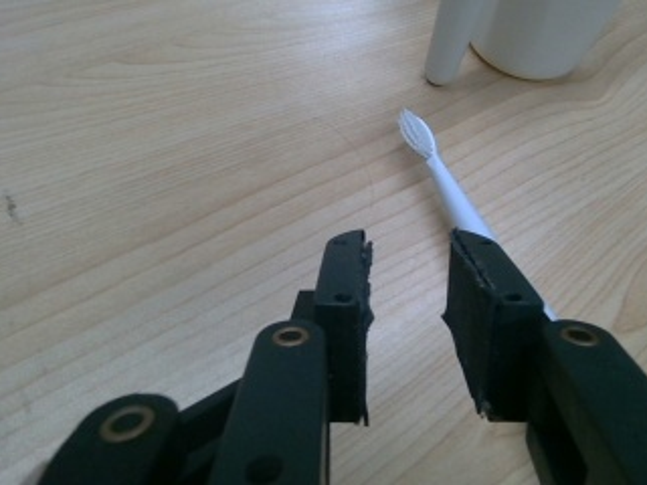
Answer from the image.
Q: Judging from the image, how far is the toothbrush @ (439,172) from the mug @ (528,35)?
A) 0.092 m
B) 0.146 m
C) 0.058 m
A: A
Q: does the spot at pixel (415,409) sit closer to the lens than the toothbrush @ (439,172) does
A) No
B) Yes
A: B
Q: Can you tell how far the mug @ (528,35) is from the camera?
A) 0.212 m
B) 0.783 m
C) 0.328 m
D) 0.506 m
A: A
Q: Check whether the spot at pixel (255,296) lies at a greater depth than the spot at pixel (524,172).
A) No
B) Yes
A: A
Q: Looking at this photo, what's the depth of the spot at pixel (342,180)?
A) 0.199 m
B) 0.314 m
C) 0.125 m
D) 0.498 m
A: A
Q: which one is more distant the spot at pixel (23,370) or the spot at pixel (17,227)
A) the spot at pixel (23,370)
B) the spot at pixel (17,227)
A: B
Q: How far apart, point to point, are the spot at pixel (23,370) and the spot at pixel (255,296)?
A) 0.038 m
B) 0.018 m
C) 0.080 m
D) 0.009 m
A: C
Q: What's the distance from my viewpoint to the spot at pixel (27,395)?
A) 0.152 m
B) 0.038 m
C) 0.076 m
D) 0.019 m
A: A
